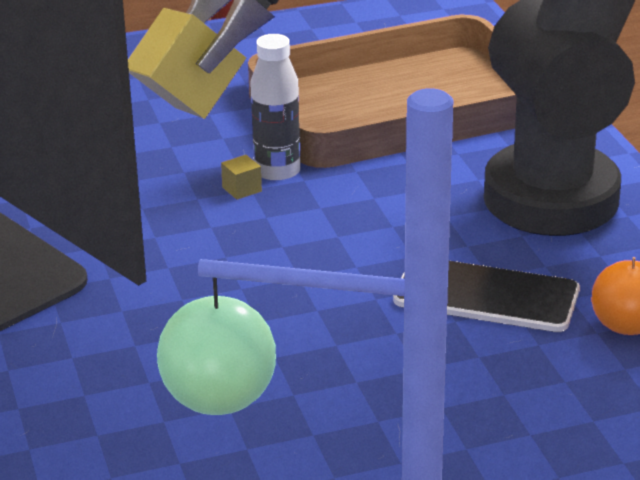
Q: Which one is closer to the lens, the ball seen at 216,355 or the phone seen at 508,296, in this image?
A: Closer: the ball
Q: Looking at this photo, is the bottle seen at 275,110 or the cube seen at 177,63 farther from where the picture was taken?
A: The bottle is more distant.
Q: From the camera's viewpoint, is the spot at pixel 543,66 closer in than the spot at pixel 223,114? Return a boolean.
A: true
Q: What distance separates the spot at pixel 48,31 from the camera in metres?
A: About 1.22 meters.
Q: Find the distance between the spot at pixel 318,432 and the camera. I need it in metres.
A: About 1.32 meters.
Q: Guess how far the spot at pixel 117,367 is from the lens. I need it in metres.
A: Looks like 1.39 meters.
Q: Is the spot at pixel 488,289 less than 1 meter away from where the picture was taken? Return a boolean.
A: false
Q: Please tell me the depth of the spot at pixel 549,64 as seen from the camera. I need it in metres.
A: Somewhere near 1.46 meters.
